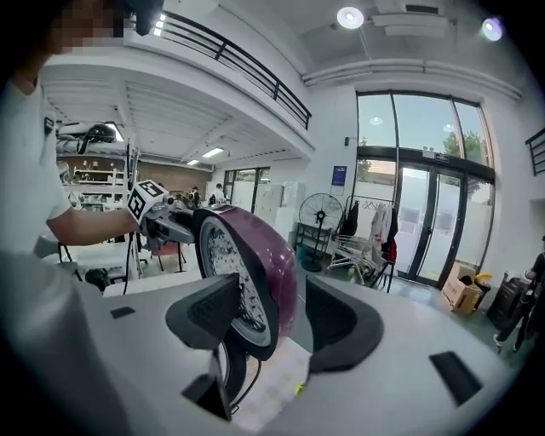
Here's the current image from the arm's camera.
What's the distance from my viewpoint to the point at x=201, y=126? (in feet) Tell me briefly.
Close to 7.9 feet.
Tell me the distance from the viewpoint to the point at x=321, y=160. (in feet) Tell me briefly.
Somewhere near 9.7 feet.
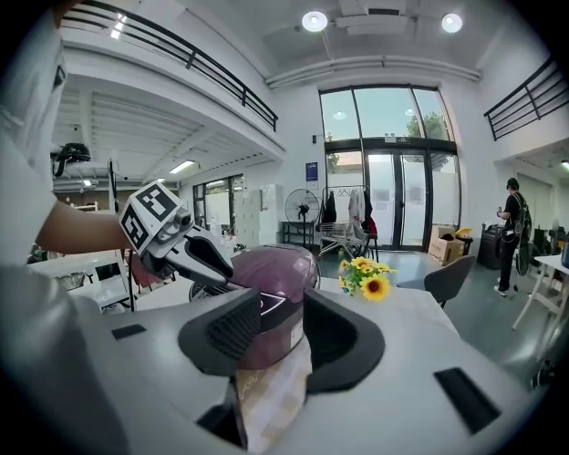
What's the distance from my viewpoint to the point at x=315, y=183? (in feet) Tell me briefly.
Close to 10.6 feet.
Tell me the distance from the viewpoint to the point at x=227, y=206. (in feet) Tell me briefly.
Somewhere near 16.2 feet.
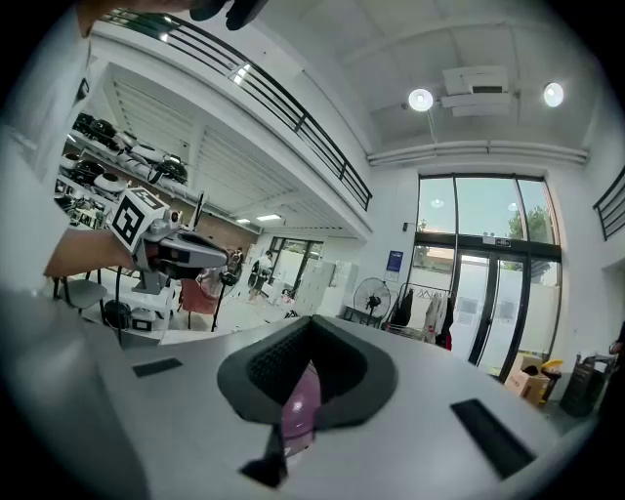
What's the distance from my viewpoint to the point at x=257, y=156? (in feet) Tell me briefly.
Close to 5.7 feet.
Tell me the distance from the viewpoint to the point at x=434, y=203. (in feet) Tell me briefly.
Somewhere near 9.8 feet.
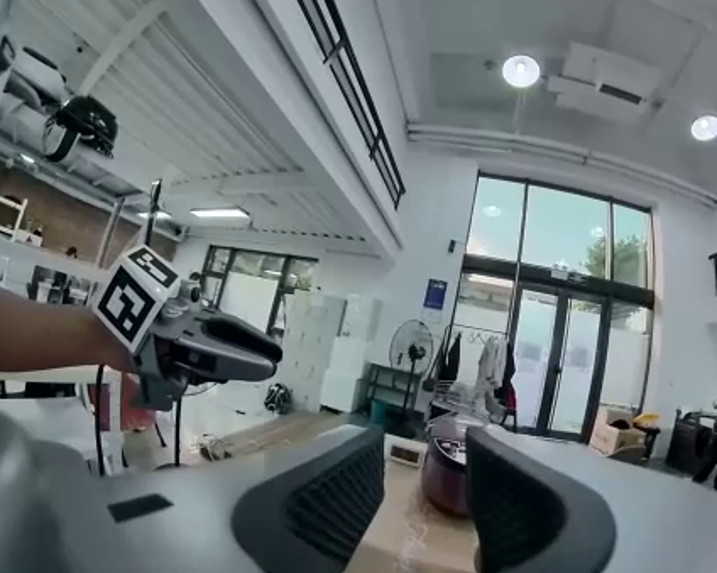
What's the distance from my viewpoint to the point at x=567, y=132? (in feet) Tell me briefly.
Close to 10.8 feet.
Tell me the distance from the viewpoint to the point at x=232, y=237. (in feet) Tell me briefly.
Somewhere near 19.3 feet.
